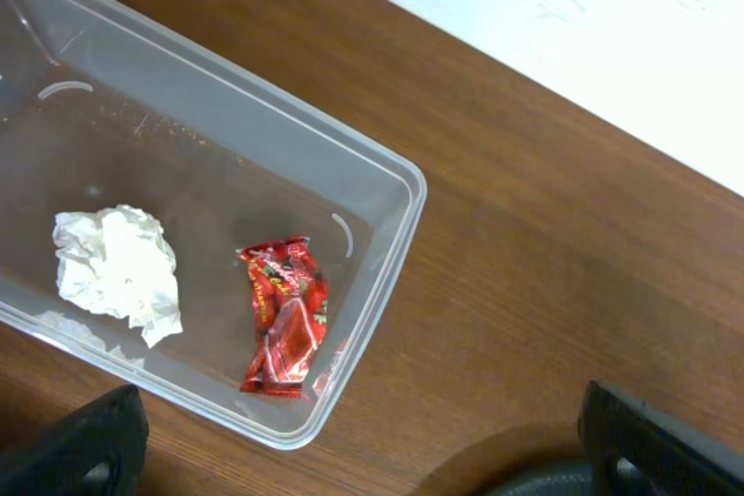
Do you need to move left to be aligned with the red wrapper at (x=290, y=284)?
yes
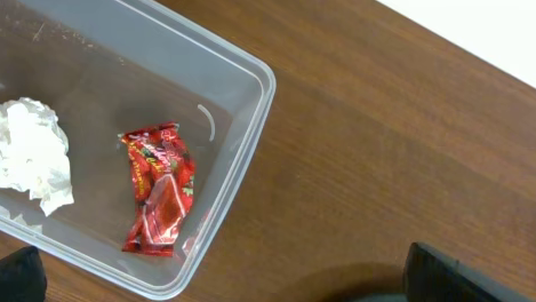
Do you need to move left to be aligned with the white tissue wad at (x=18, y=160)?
yes
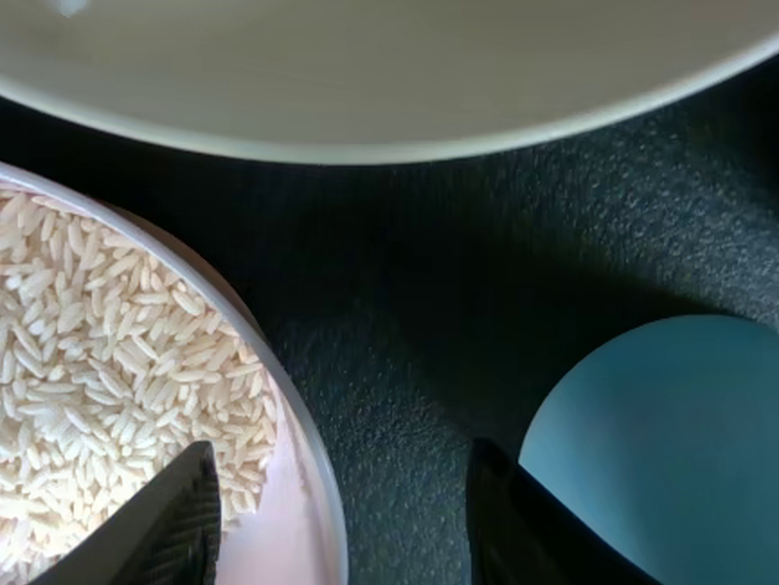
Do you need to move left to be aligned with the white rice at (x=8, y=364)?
yes
